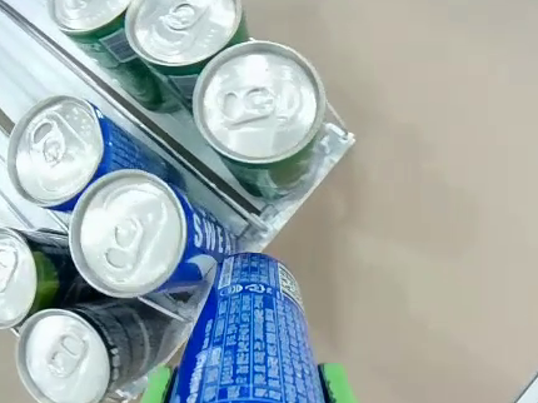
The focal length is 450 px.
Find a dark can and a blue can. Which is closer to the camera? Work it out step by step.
Dark can: pixel (18, 273), depth ≈ 20.1 cm
Blue can: pixel (140, 239), depth ≈ 17.6 cm
Compare the depths: 17.6 < 20.1
Answer: blue can
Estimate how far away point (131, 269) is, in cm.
17.6
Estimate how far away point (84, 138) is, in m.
0.182
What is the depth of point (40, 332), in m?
0.200
